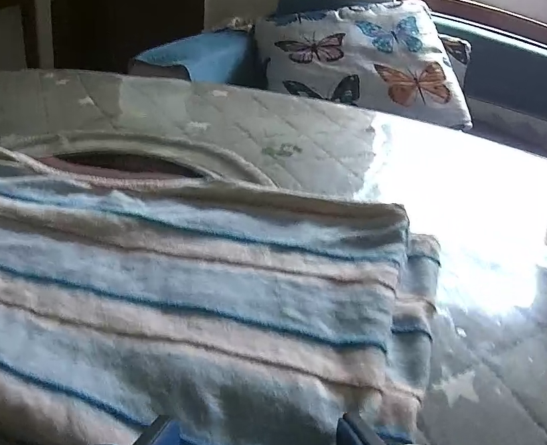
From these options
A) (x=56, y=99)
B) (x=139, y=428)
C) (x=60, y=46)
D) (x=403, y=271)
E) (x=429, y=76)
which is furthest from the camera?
(x=60, y=46)

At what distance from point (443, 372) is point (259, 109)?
0.367 m

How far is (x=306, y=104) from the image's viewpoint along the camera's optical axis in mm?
547

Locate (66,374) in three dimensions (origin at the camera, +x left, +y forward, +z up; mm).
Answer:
(85, 184, -60)

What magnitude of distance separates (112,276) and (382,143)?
298 millimetres

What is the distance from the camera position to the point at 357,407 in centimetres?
17.5

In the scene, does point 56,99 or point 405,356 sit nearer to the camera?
point 405,356

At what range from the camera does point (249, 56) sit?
5.227ft

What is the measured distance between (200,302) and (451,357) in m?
0.122

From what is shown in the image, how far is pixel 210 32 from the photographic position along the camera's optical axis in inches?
63.66

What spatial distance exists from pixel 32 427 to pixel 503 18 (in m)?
2.265

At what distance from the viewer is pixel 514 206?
374 mm

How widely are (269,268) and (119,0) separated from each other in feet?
8.107

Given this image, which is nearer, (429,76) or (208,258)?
(208,258)

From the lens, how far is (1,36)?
91.84 inches

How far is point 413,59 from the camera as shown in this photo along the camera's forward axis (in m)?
1.454

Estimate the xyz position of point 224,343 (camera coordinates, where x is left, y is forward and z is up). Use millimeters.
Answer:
(21, 202, -50)

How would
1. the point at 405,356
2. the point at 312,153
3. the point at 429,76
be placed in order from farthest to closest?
the point at 429,76
the point at 312,153
the point at 405,356

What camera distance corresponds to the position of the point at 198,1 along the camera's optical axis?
2016 millimetres

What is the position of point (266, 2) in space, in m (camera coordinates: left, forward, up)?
(0.022, 1.905, 0.917)

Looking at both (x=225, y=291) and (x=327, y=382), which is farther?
(x=225, y=291)

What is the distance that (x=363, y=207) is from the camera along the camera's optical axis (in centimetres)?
28.9

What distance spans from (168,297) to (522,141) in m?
1.728
